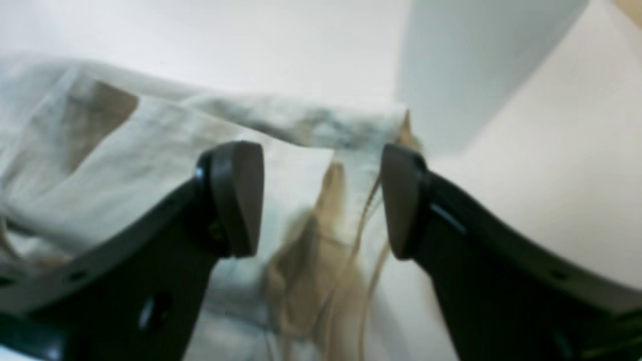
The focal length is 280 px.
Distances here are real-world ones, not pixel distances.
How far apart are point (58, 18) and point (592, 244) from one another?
39.7 cm

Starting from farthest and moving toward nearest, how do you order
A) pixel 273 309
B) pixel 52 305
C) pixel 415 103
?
pixel 415 103 > pixel 273 309 > pixel 52 305

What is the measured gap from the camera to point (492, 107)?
0.205 metres

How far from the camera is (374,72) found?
0.195 m

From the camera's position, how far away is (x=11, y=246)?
131mm

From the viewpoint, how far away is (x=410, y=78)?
0.651ft

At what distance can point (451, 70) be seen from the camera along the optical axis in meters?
0.204

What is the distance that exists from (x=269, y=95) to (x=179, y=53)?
6.4cm

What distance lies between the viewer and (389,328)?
0.564 ft

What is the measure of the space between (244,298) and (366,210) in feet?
0.290

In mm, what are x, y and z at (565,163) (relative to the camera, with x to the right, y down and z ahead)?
(185, -14, 208)

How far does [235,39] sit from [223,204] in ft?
0.481

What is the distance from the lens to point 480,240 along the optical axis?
0.063m

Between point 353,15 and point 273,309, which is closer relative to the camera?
point 273,309

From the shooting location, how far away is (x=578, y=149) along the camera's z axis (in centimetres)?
21.1

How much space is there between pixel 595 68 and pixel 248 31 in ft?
0.920

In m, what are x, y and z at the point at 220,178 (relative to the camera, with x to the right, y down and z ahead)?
(-0.030, -0.001, 0.080)

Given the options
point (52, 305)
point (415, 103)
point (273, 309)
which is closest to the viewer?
point (52, 305)

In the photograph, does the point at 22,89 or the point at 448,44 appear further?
the point at 448,44

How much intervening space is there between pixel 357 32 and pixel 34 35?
8.17 inches

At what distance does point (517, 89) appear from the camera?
21.1 cm

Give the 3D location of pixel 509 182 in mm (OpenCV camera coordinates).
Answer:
(136, 1, 198)
